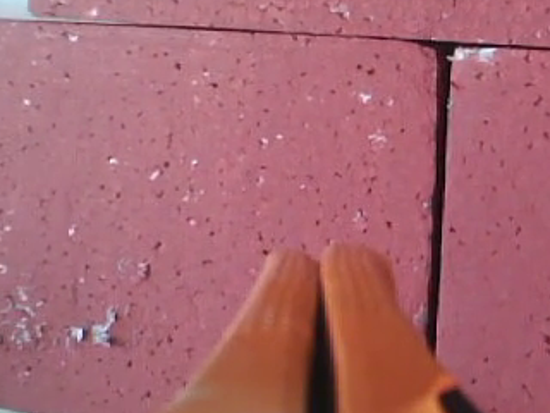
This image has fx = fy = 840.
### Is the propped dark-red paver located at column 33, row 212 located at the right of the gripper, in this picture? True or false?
false

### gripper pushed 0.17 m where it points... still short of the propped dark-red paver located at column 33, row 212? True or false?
false

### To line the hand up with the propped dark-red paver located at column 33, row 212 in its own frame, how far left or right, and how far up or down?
0.088 m to the left, 0.056 m down

